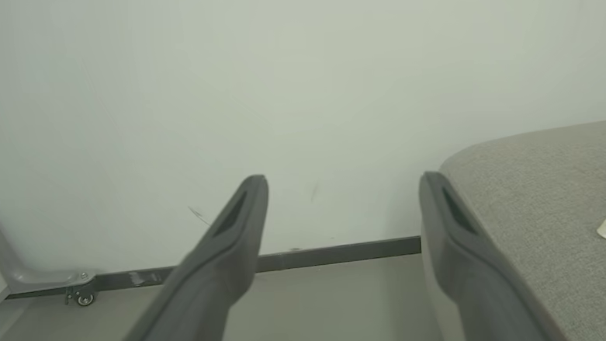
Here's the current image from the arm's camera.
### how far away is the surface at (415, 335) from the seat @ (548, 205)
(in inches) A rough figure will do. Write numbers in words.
Seventeen inches

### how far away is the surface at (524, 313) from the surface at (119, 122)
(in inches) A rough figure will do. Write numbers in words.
Thirty-five inches

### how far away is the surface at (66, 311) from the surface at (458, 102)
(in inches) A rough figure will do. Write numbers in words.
Forty-one inches

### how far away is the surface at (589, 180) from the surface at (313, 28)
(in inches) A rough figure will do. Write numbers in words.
Twenty inches

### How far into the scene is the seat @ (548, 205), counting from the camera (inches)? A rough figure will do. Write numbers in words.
Fifteen inches

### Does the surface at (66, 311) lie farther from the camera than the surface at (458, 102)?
Yep

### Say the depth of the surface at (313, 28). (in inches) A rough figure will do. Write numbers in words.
Twenty-eight inches

